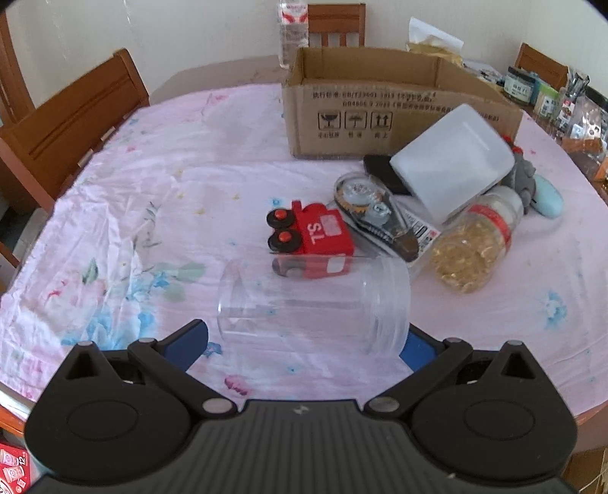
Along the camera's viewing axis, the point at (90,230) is 228 millimetres out.
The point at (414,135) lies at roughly 240 millimetres from the camera.
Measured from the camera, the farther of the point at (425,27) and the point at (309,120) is the point at (425,27).
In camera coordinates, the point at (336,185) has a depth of 212 millimetres.
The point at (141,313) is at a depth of 173 millimetres.
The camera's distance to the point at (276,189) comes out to 244 millimetres.
